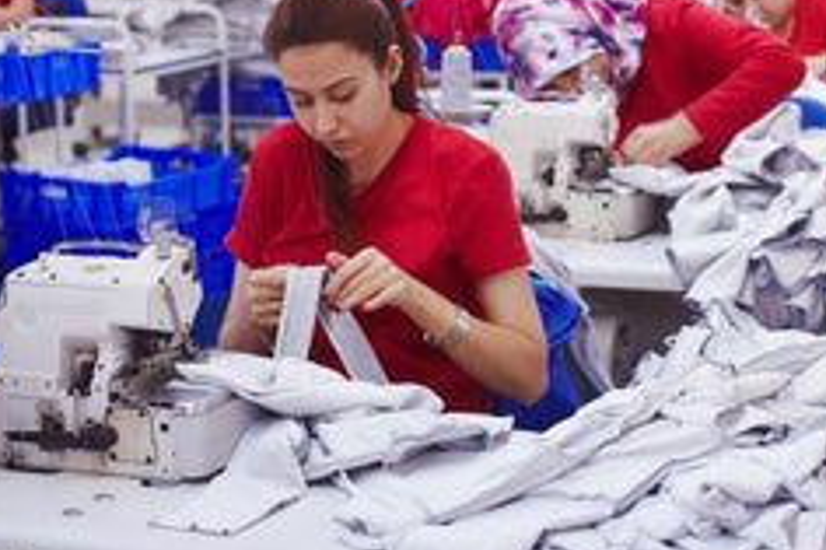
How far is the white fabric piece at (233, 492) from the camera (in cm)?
237.9
